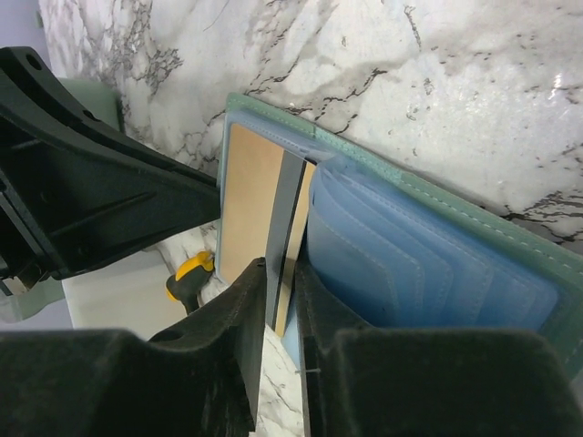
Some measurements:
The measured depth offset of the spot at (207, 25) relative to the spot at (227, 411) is 0.119m.
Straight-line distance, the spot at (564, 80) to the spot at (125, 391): 0.097m.
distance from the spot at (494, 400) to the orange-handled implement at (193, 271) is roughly 0.220m
